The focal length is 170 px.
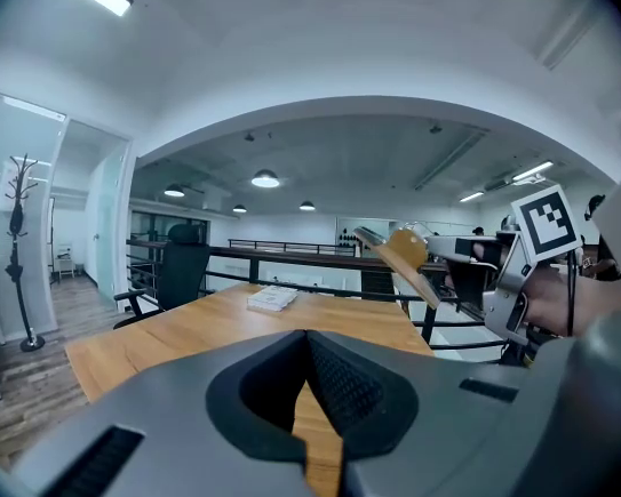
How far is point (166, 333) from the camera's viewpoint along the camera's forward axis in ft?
1.499

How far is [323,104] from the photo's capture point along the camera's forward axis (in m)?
1.180

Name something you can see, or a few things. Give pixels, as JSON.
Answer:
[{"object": "clip", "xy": [400, 254]}]

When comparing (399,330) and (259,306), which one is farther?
(259,306)

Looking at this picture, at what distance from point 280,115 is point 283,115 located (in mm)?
22

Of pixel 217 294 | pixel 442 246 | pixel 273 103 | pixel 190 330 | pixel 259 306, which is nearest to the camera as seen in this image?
pixel 442 246

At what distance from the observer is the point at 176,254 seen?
123.1 centimetres

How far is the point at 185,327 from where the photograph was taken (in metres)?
0.519

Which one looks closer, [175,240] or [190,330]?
[190,330]

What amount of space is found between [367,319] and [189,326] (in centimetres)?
74.8

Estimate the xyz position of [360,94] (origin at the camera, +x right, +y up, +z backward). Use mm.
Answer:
(392, 1189, -1044)

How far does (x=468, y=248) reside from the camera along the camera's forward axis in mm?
162

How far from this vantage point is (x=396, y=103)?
3.481ft

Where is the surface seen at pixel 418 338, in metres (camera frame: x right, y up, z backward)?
(0.420, -0.352, -0.570)

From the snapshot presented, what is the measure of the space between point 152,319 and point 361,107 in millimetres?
1916

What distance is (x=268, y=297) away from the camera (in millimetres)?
851

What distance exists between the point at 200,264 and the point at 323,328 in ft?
3.385

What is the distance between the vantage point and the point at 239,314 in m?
0.692
